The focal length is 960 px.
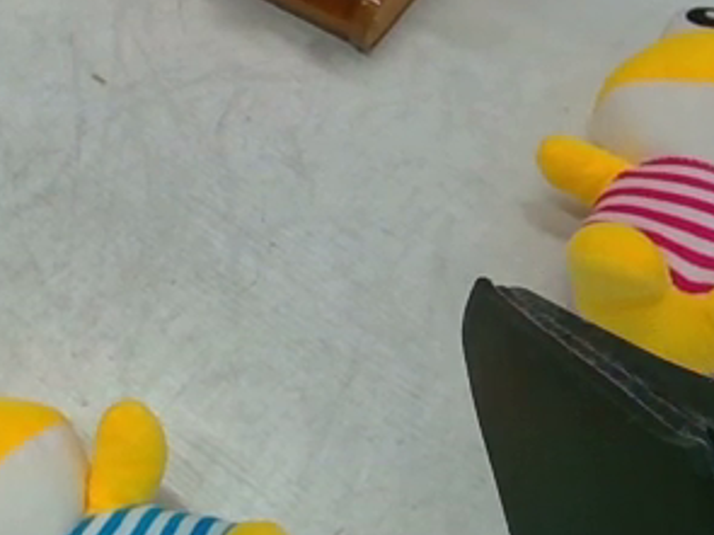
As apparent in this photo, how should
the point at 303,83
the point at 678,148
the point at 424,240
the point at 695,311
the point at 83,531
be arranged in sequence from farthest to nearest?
1. the point at 303,83
2. the point at 424,240
3. the point at 678,148
4. the point at 695,311
5. the point at 83,531

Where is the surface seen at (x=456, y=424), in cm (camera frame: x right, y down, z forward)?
(4.3, 7.0, 45.5)

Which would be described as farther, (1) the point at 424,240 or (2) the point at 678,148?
(1) the point at 424,240

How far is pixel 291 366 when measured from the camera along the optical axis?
460mm

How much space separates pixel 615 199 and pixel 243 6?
0.247 metres

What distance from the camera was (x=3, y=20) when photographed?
543 millimetres

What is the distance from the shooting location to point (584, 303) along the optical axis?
45.0cm

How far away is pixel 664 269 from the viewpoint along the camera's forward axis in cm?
42.2

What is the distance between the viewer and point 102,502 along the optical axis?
1.187 feet

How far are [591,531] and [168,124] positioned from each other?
1.435 feet

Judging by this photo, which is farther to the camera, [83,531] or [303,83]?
[303,83]

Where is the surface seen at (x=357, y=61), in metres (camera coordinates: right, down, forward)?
(0.000, -0.119, 0.549)

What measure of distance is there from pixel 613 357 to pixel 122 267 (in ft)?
1.274

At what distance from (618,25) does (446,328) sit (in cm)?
22.6

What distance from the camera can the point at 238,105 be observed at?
52.8 cm

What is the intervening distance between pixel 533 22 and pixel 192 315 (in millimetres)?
271

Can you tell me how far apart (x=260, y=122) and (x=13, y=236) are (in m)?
0.148

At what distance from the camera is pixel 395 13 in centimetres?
55.1

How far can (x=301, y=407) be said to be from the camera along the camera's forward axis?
451mm

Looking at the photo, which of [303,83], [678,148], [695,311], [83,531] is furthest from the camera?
[303,83]

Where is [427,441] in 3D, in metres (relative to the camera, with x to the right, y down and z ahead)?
(0.030, 0.078, 0.450)

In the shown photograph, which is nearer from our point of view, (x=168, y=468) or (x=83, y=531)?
(x=83, y=531)

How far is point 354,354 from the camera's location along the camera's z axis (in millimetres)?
466
